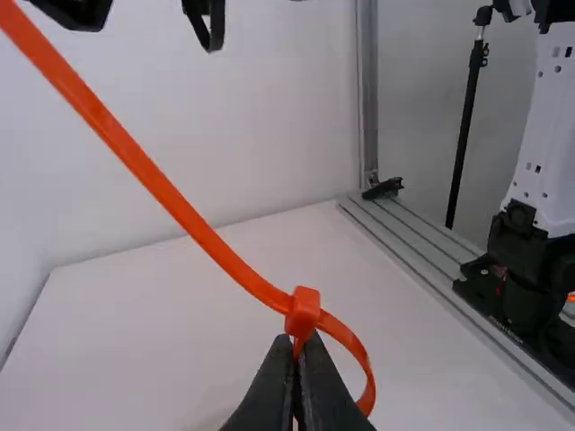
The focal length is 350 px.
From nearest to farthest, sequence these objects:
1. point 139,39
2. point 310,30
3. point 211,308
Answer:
point 211,308
point 139,39
point 310,30

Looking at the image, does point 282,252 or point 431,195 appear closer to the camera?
point 282,252

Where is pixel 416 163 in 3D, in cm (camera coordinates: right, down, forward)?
(33.3, -15.2, 96.4)

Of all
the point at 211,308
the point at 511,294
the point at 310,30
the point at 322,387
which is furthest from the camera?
the point at 310,30

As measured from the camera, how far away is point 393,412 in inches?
15.92

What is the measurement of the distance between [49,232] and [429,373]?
0.787m

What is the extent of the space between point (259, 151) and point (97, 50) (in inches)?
14.53

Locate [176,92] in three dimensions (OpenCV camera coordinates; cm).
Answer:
(-24.3, -26.0, 71.4)

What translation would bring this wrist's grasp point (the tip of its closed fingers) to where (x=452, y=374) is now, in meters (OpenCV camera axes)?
(0.198, 0.162, 0.344)

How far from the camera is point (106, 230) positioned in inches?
31.19

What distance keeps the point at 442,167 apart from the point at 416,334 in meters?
0.636

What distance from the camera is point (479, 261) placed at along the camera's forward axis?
0.537 meters

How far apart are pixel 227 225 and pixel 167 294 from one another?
0.261 m

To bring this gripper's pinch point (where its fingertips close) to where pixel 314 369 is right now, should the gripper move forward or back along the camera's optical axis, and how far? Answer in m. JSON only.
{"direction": "back", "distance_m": 0.026}

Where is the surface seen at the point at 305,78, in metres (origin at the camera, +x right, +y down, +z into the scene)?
(0.022, -0.316, 0.787)

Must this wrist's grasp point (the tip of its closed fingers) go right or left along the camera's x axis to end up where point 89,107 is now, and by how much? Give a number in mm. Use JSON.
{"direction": "left", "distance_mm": 42}

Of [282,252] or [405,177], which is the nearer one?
[282,252]

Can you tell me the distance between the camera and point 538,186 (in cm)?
34.8

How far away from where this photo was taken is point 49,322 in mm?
615

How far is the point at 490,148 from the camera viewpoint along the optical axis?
107.6cm

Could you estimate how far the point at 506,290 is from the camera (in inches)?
17.32

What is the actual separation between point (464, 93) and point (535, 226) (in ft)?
2.233

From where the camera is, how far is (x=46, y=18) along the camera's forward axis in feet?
1.970

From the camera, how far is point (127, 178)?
75.8cm

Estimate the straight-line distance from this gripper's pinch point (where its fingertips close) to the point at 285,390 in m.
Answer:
0.032

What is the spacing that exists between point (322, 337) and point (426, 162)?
650 mm

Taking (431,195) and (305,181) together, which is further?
(431,195)
